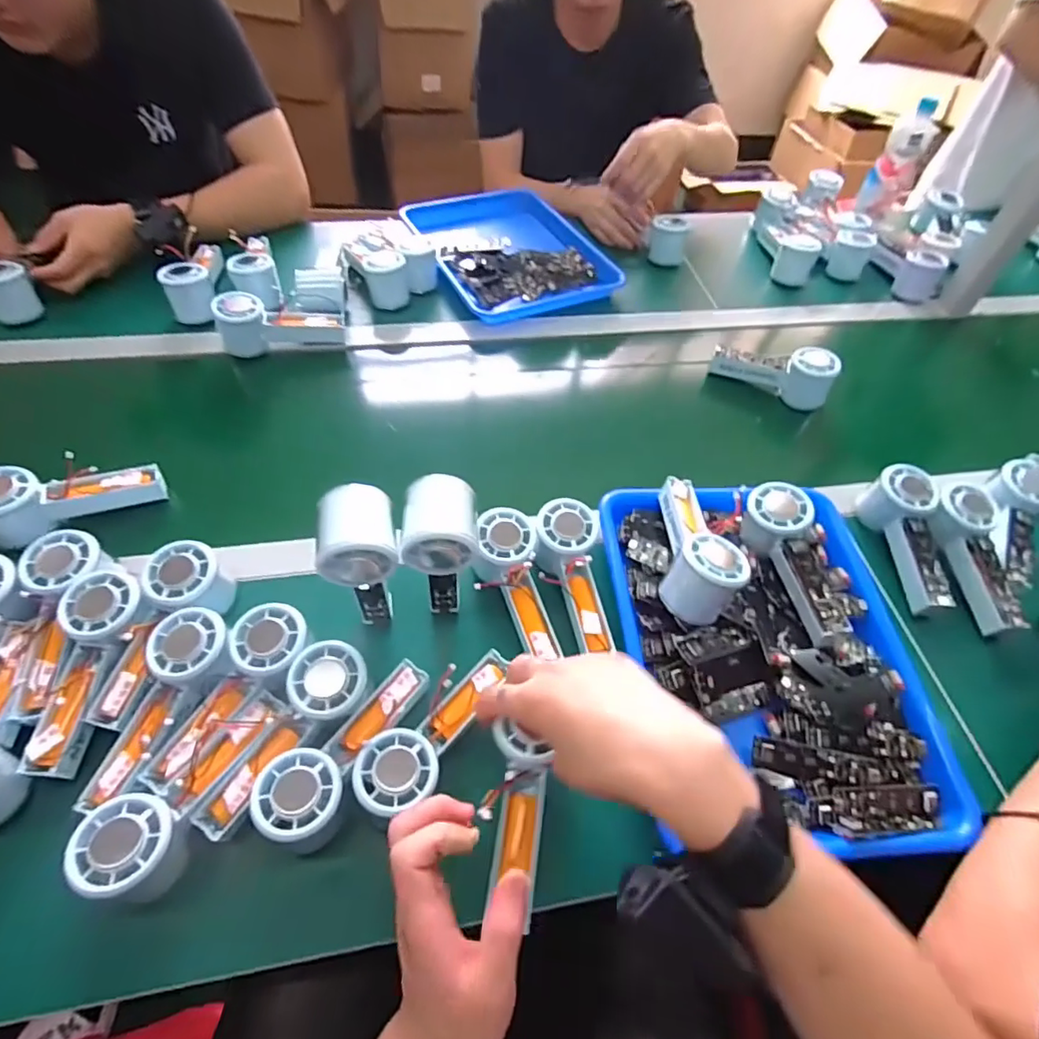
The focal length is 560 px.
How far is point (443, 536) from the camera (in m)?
0.45
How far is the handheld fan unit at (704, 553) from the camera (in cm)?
50.6
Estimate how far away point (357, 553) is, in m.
0.44
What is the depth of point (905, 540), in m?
0.56
